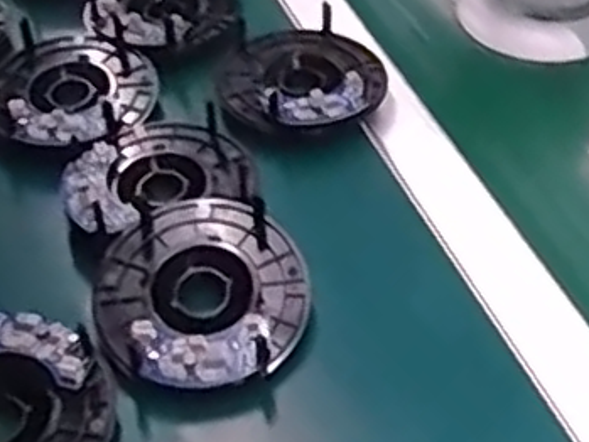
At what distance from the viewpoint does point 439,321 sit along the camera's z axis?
521 mm

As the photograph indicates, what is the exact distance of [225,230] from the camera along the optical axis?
0.511m

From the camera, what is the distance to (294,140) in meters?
0.564

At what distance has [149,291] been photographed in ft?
1.607

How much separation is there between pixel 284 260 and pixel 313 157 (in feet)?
0.273

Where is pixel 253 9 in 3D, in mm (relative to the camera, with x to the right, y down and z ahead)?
(-28, -143, 657)

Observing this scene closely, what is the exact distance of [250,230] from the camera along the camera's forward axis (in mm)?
509

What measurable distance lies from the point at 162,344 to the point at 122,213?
8.7 cm

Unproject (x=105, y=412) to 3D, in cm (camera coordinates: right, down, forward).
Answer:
(-8.4, 8.4, 45.0)

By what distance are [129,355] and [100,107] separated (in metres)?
0.172

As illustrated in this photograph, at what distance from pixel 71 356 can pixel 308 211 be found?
15.6 centimetres

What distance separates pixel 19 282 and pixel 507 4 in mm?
347

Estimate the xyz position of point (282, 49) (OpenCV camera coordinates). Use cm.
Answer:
(-0.8, -11.0, 62.4)

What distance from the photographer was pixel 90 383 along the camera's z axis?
17.87 inches

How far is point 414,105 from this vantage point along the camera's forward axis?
1.999 feet

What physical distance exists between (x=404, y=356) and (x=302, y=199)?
10.2 cm

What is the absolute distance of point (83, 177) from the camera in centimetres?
53.4

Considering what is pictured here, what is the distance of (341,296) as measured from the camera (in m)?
0.530
